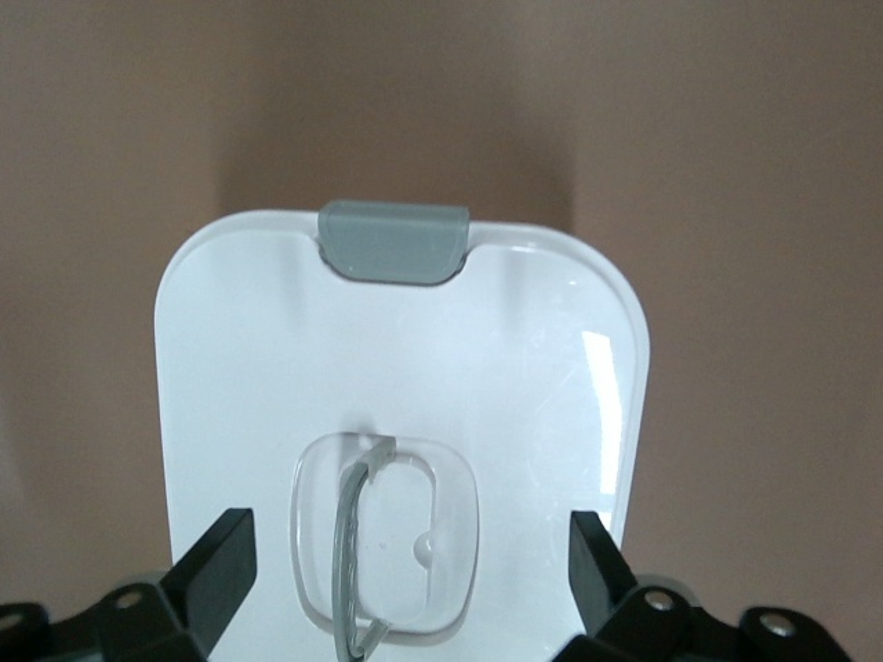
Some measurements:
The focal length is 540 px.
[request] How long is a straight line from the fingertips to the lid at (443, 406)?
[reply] About 0.093 meters.
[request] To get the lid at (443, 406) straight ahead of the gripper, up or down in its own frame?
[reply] Up.
